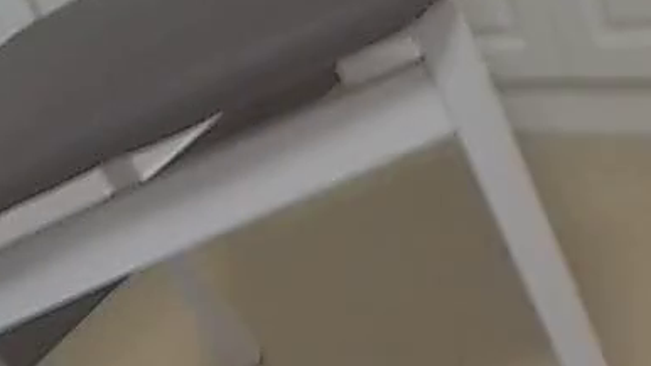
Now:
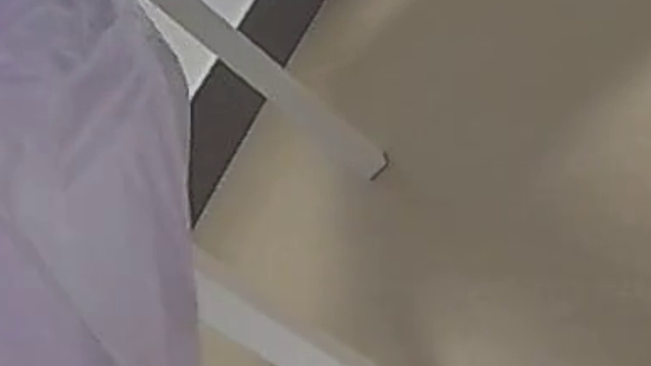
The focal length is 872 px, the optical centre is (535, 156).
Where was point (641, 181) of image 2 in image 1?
out of view
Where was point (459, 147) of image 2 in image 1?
out of view
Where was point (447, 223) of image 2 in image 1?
out of view
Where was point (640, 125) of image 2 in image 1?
out of view
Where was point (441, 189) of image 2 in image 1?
out of view
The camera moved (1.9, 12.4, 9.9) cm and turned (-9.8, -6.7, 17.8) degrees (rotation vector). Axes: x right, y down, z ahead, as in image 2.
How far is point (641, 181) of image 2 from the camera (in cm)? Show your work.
Same point in image 1: out of view, so can't triangulate
Depth by eye ≈ 62.6 cm
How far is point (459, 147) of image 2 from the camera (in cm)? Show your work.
Same point in image 1: out of view, so can't triangulate
Depth by eye ≈ 81.0 cm
